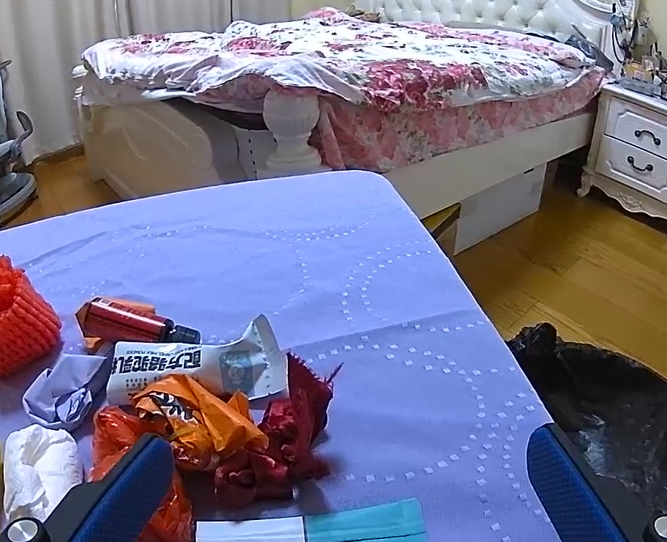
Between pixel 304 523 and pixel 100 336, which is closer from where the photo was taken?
pixel 304 523

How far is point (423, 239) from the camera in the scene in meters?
0.35

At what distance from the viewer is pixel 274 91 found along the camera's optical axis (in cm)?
66.8

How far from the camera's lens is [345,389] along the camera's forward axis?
230 mm

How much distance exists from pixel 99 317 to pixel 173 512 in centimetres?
13.6

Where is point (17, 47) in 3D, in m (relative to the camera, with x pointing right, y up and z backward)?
(-1.860, 1.366, -1.924)

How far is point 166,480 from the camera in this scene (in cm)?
10.4

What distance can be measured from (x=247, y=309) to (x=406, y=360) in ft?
0.36

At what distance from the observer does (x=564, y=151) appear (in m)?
1.62

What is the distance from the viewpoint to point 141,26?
2.41 meters

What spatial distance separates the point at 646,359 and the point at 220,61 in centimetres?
130.7

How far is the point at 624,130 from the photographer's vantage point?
156.8cm

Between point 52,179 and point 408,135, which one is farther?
point 52,179

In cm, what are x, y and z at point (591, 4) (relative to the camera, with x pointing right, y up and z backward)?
(127.2, 137.9, -169.5)

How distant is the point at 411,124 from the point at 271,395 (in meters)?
0.82

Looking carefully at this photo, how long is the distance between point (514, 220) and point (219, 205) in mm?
1419

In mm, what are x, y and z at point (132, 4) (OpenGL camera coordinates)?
(-1276, 1721, -2290)

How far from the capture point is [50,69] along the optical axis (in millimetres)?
2148

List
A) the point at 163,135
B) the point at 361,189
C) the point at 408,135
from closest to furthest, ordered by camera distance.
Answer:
the point at 361,189, the point at 408,135, the point at 163,135

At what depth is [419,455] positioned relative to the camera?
0.19 metres

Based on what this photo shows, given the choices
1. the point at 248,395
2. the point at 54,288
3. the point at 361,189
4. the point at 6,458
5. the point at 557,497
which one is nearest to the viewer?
the point at 557,497

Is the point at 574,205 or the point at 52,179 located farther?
the point at 52,179

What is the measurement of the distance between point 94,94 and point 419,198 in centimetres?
142.7
